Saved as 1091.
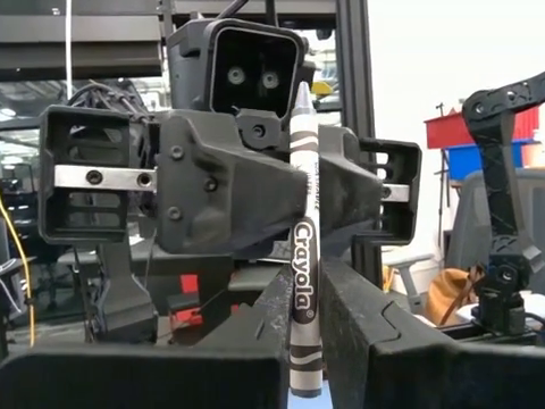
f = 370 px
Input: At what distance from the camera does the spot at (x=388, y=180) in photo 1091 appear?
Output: 21 cm
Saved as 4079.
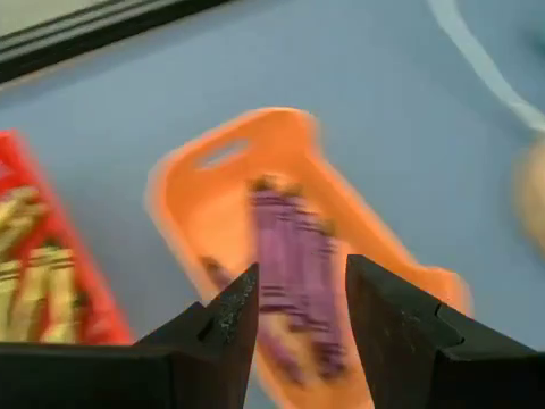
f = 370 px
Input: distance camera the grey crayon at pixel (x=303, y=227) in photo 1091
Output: 10 cm
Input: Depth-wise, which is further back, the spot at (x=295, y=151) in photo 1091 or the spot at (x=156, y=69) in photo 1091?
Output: the spot at (x=156, y=69) in photo 1091
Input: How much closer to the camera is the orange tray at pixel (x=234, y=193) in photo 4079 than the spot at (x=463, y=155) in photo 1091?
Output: 204 cm
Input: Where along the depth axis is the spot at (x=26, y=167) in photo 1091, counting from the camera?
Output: 292 cm
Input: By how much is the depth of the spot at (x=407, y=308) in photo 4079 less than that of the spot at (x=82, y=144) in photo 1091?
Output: 9 cm
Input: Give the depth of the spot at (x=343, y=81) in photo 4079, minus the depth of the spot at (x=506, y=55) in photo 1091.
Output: -227 cm
